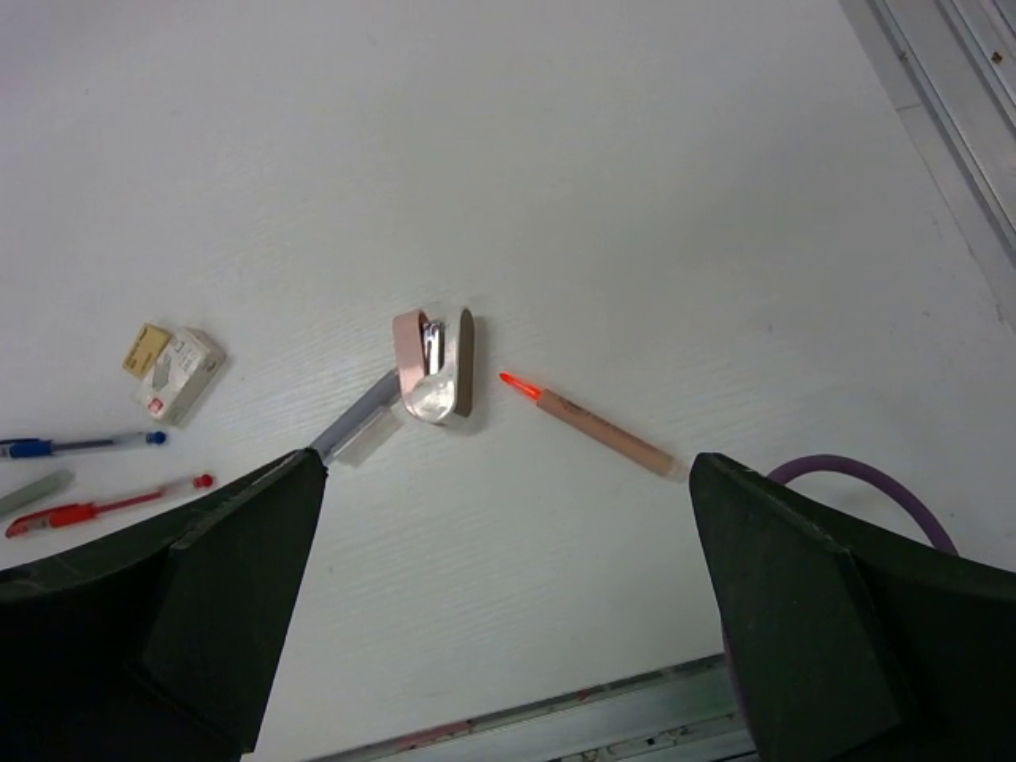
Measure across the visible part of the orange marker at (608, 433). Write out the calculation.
Real span ≈ 10.2 cm
Edge pixels: (501, 376), (675, 470)
Span in pixels = √((675 - 501)² + (470 - 376)²) = 198 px
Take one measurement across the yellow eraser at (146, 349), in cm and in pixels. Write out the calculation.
Real span ≈ 3.3 cm
Edge pixels: (132, 374), (159, 327)
Span in pixels = √((159 - 132)² + (374 - 327)²) = 54 px
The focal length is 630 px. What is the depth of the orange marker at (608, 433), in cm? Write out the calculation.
Depth = focal length × real span / span in pixels = 630 × 10.2 / 198 = 32.5 cm
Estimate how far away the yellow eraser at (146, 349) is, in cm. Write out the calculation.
Depth = focal length × real span / span in pixels = 630 × 3.3 / 54 = 38.5 cm
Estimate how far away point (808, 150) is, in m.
0.33
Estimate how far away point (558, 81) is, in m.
0.37
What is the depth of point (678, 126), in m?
0.34
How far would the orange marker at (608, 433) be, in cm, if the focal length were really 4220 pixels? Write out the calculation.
Depth = focal length × real span / span in pixels = 4220 × 10.2 / 198 = 217.4 cm
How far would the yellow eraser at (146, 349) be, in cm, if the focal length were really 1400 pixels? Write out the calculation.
Depth = focal length × real span / span in pixels = 1400 × 3.3 / 54 = 85.6 cm
